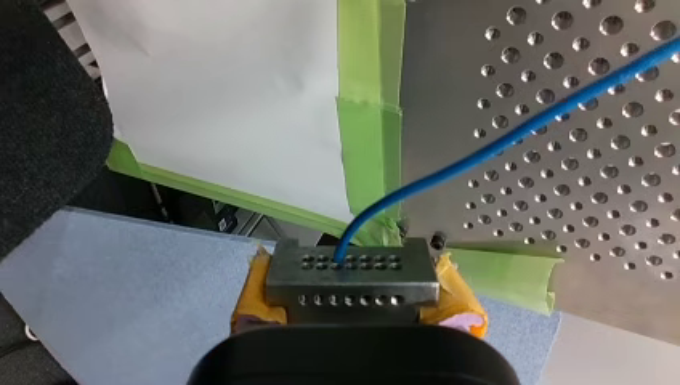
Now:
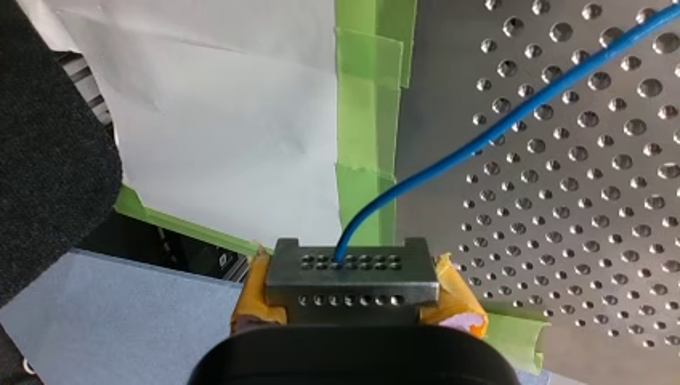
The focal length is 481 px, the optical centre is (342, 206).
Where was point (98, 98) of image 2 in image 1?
[84, 47]
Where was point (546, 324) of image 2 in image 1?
[558, 261]
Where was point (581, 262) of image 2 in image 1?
[598, 190]
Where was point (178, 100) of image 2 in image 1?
[167, 39]
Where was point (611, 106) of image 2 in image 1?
[637, 9]
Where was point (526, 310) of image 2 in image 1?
[538, 247]
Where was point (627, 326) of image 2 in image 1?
[645, 258]
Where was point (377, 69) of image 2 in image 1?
out of view
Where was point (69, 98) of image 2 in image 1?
[52, 46]
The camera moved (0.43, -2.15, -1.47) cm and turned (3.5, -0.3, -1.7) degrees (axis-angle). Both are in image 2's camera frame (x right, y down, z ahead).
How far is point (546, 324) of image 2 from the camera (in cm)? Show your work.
Same point in image 1: (558, 261)
Lens distortion: small
Corrected for the turn = (558, 261) rotated by (-3.5, 0.3, 1.7) degrees = (561, 298)
Parallax in y = 298 - 324 = -26 px
Pixels from centre = 298 - 206 = 92 px
Depth = (focal length · move down - pixels from centre · move ahead) / parallax = (481 · (-2.15) - 92 · (-1.47)) / (-26) = (-1034.15 - (-135.24)) / (-26) = -898.91 / (-26) = 34.6 cm
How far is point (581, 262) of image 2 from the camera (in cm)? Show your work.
Same point in image 1: (598, 190)
Lens distortion: small
Corrected for the turn = (598, 190) rotated by (-3.5, 0.3, 1.7) degrees = (601, 227)
Parallax in y = 227 - 262 = -35 px
Pixels from centre = 227 - 206 = 21 px
Depth = (focal length · move down - pixels from centre · move ahead) / parallax = (481 · (-2.15) - 21 · (-1.47)) / (-35) = (-1034.15 - (-30.87)) / (-35) = -1003.28 / (-35) = 28.7 cm
